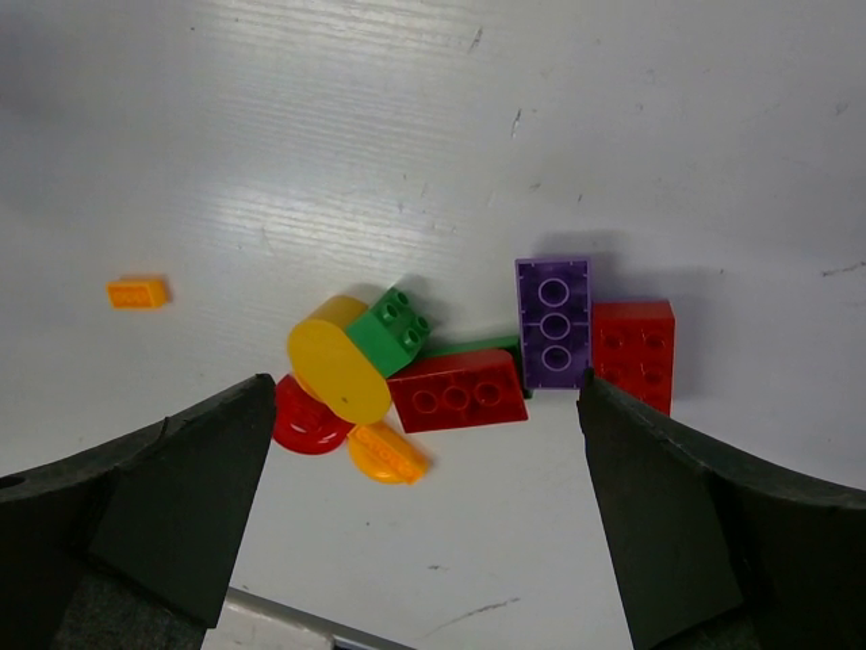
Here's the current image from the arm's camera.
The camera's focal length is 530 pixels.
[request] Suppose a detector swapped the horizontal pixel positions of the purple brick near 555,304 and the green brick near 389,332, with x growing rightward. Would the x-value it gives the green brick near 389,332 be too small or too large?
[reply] Too large.
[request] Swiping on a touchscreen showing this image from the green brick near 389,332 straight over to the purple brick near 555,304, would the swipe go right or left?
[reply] Right.
